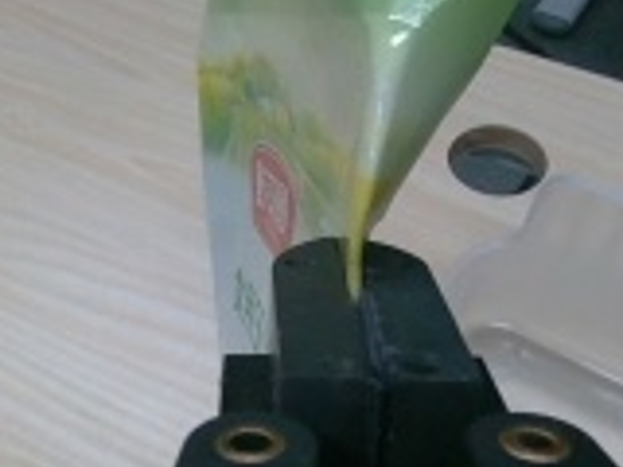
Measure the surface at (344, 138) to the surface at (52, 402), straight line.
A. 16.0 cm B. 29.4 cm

B

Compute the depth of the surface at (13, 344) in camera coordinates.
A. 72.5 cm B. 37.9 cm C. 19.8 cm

B

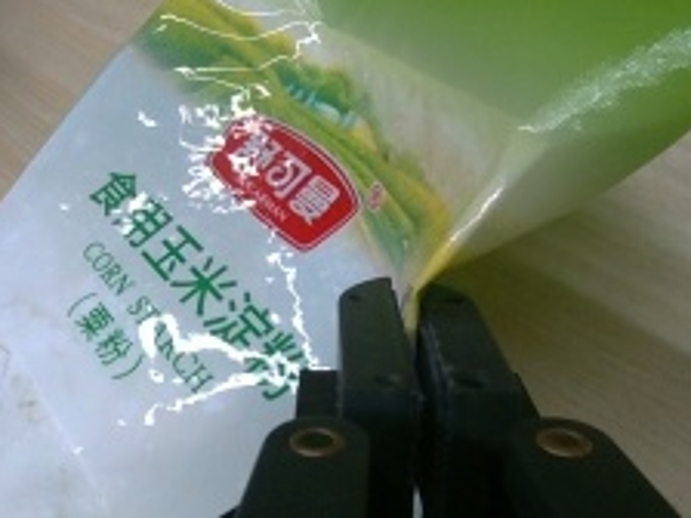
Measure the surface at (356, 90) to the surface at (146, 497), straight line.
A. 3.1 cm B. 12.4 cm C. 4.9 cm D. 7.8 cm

D

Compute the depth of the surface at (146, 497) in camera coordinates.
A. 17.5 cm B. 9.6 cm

B

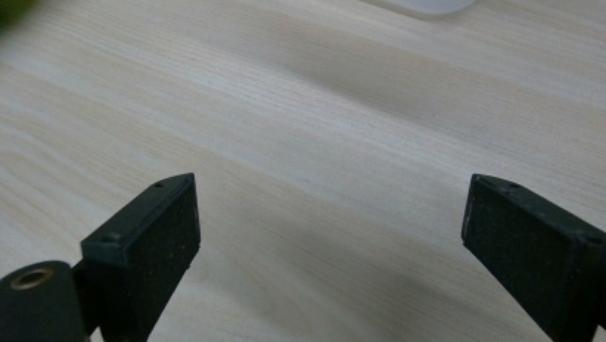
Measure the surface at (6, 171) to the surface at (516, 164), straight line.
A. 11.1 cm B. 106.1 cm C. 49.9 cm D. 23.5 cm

D

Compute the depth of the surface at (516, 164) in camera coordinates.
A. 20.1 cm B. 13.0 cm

B

